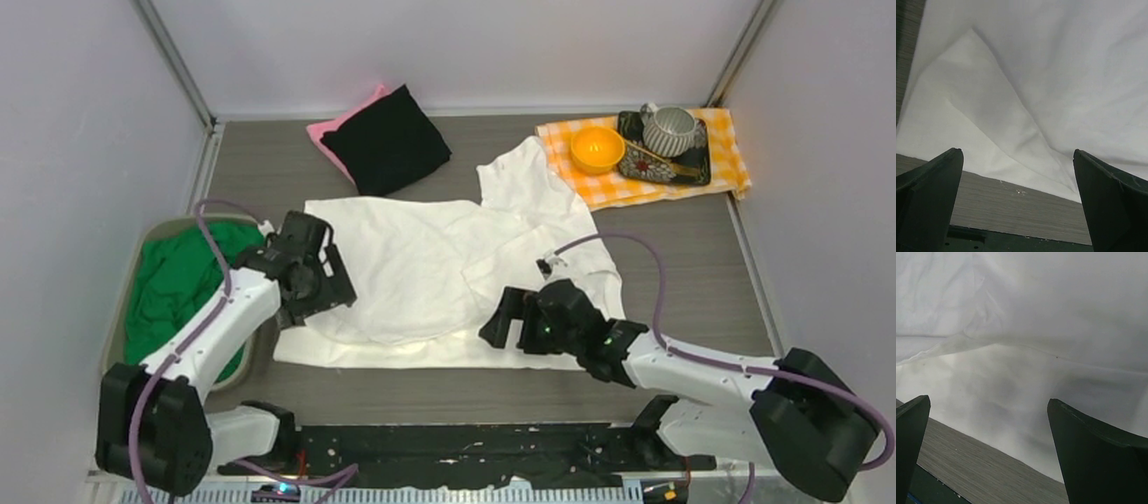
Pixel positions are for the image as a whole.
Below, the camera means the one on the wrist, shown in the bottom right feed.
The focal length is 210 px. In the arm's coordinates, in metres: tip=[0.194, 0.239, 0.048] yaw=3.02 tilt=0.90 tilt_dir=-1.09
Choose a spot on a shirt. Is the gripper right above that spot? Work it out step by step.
Shirt: pixel (996, 332)
Going straight down, the gripper lands at: (1007, 395)
Error right in the picture ~ -0.012 m
Error up in the picture ~ 0.052 m
Picture right, in the arm's axes = (cos(yaw), sin(yaw)) = (cos(3.02), sin(3.02)) = (-0.993, 0.121)
Picture up, in the arm's axes = (-sin(yaw), cos(yaw)) = (-0.121, -0.993)
Move = error right * picture right + error up * picture up = -0.012 * (-0.993, 0.121) + 0.052 * (-0.121, -0.993) = (0.006, -0.053) m
Goal = tip + move = (0.194, 0.239) + (0.006, -0.053) = (0.200, 0.186) m
Length of the move = sqrt(0.006**2 + (-0.053)**2) = 0.053 m
Lined up (within 0.02 m)? 0.053 >= 0.02, so no
